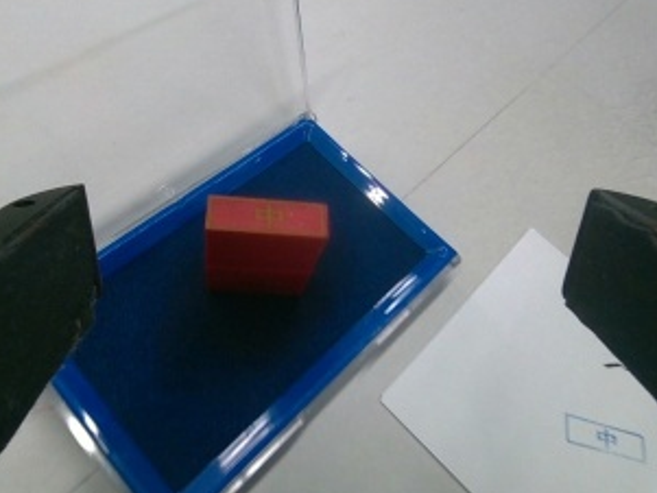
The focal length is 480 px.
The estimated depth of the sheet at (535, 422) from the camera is 6.8 in.
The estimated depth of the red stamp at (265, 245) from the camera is 5.1 in.
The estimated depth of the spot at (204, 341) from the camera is 5.8 in.
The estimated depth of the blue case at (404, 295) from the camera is 6.7 in.
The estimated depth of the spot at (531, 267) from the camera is 8.1 in.
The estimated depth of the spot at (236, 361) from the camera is 5.8 in.
